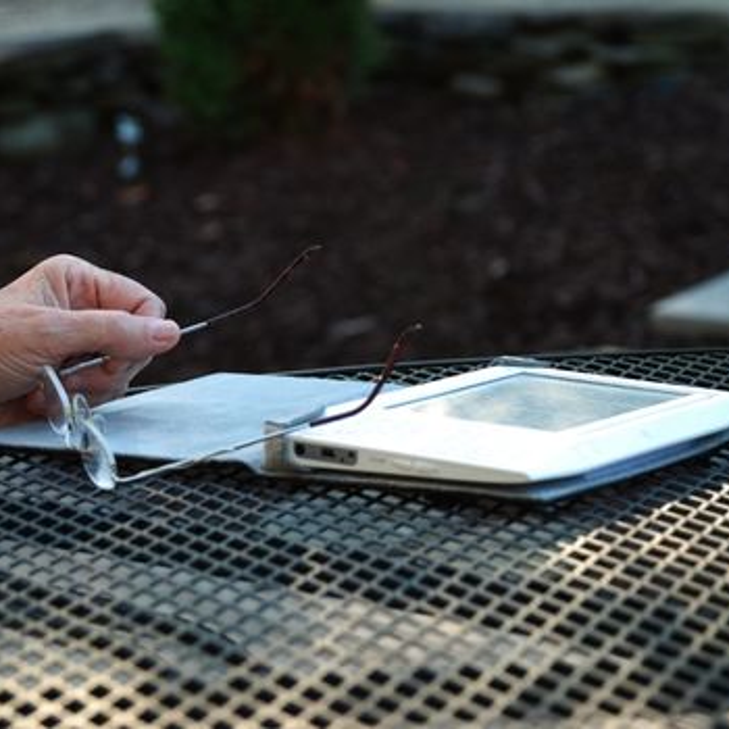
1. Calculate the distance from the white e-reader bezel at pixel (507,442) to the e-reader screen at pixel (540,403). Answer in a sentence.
That's roughly 0.056 meters.
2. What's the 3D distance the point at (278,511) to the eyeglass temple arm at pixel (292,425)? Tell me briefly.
Close to 0.043 meters.
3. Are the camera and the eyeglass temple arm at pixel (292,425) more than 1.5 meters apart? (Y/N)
N
